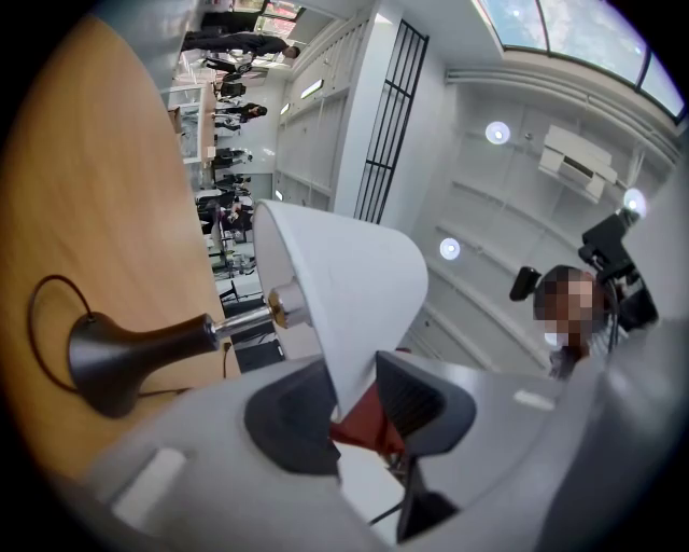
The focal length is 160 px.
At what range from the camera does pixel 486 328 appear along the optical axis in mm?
3445

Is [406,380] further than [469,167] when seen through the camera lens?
No

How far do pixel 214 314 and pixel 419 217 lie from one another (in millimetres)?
4784

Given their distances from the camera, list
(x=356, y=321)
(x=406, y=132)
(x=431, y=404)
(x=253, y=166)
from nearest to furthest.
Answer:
(x=431, y=404)
(x=356, y=321)
(x=406, y=132)
(x=253, y=166)

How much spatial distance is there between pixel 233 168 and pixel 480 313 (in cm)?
911.7

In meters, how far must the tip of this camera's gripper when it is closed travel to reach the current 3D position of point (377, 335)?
0.015

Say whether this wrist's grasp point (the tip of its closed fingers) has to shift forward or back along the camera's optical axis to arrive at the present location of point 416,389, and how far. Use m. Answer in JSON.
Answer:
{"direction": "back", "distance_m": 0.038}

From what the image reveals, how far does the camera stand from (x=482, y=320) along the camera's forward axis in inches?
138.07

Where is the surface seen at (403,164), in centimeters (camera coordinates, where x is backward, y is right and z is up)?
(-293.5, 110.8, 233.4)

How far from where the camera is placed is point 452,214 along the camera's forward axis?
3943 millimetres

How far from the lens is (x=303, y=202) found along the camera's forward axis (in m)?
3.892

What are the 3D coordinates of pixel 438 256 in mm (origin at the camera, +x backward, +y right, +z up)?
(-4530, 2669, 571)

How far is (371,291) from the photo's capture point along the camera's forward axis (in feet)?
0.358

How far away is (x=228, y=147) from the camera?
3848mm

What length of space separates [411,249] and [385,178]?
3475mm

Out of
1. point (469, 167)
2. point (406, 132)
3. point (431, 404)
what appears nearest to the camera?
point (431, 404)

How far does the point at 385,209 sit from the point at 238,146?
5542mm

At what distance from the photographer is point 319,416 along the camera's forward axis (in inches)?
3.13

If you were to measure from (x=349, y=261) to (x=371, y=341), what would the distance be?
0.058 m

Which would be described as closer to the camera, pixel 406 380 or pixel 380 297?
pixel 406 380

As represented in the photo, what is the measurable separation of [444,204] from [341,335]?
17.255ft

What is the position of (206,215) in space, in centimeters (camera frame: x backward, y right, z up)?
(-206.1, -239.6, 99.3)

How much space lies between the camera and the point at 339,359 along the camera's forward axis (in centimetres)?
9.0

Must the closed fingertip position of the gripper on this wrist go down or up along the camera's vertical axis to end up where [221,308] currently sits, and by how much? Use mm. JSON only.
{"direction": "down", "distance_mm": 105}

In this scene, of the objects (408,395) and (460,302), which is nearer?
(408,395)

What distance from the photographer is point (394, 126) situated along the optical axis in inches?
91.41

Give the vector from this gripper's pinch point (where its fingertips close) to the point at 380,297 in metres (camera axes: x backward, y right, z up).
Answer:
(-0.004, 0.014, 0.037)
